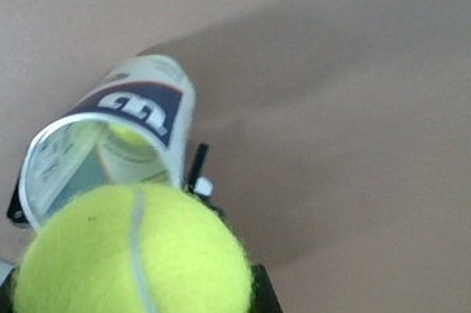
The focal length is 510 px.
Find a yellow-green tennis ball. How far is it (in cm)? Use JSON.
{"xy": [132, 299], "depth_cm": 11.2}
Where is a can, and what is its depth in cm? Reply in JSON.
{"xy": [94, 151], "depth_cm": 30.8}
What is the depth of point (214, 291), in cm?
12.0
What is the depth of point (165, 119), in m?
0.278
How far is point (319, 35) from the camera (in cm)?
41.1
